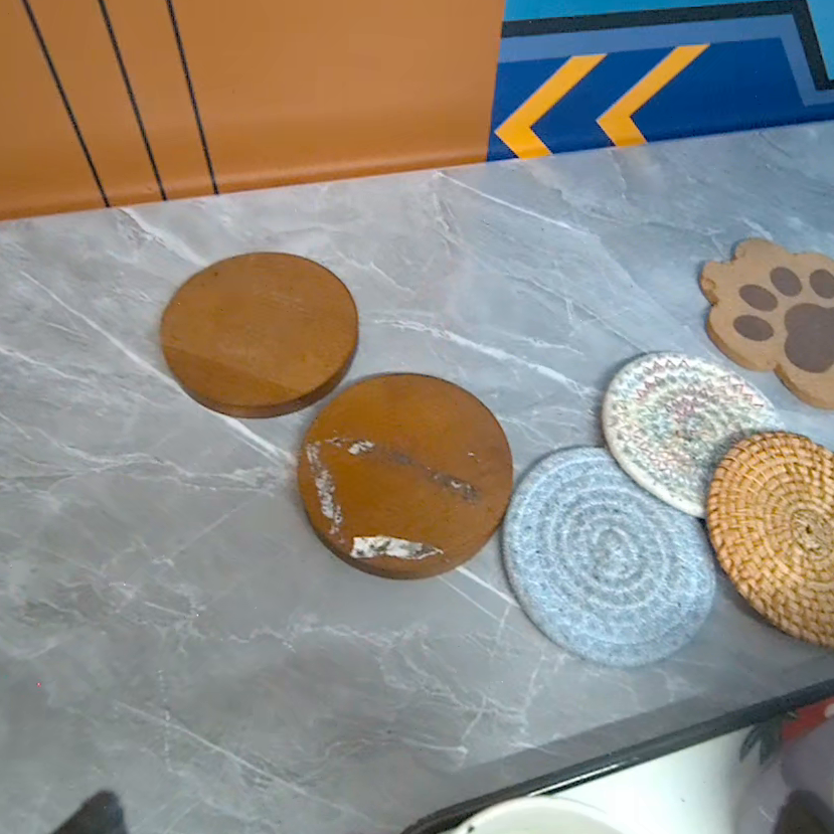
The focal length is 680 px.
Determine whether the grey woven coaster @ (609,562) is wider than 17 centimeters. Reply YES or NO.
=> NO
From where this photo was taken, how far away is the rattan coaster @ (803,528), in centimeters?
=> around 34.5 centimeters
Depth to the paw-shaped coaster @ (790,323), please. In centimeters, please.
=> around 42.2 centimeters
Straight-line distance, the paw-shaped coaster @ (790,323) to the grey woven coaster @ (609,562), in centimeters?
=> around 20.3 centimeters
